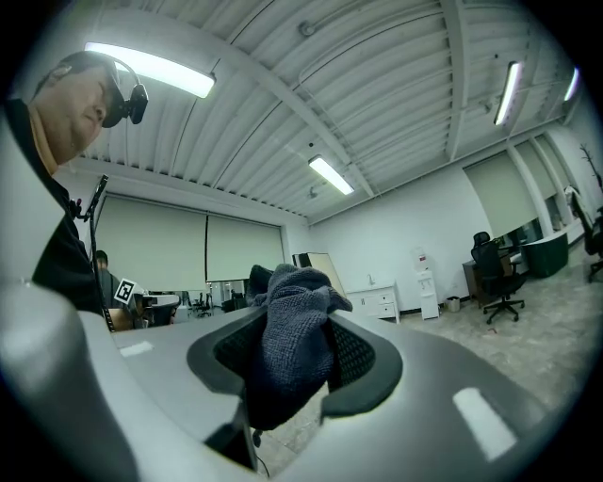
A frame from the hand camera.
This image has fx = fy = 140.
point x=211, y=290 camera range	211.4 cm
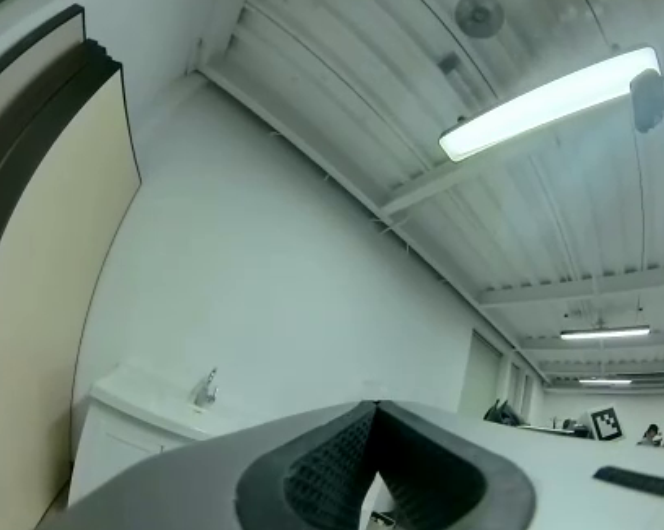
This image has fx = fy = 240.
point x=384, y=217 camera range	230.3 cm
